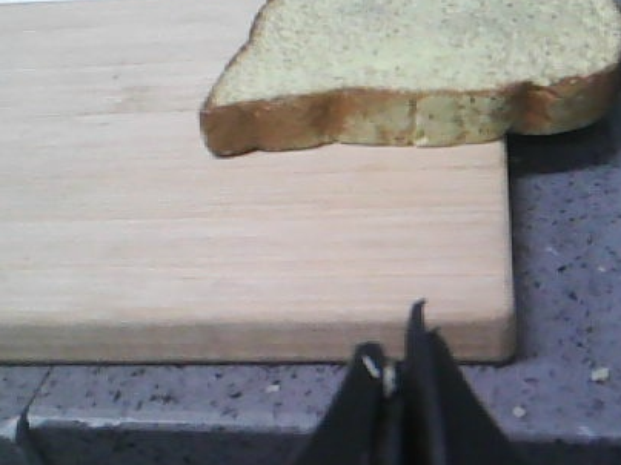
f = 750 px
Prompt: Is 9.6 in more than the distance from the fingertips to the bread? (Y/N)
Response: Y

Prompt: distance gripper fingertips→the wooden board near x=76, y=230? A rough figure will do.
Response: 6 in

